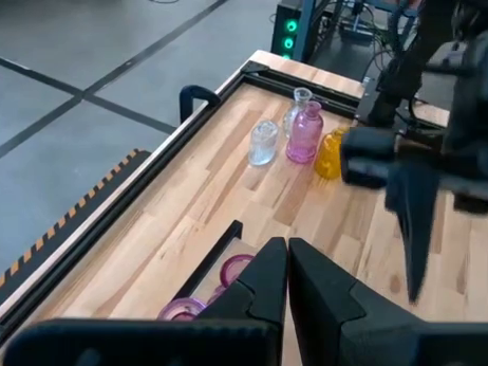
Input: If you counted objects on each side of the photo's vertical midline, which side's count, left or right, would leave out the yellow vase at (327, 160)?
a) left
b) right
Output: a
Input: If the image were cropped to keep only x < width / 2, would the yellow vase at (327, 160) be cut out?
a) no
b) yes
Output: b
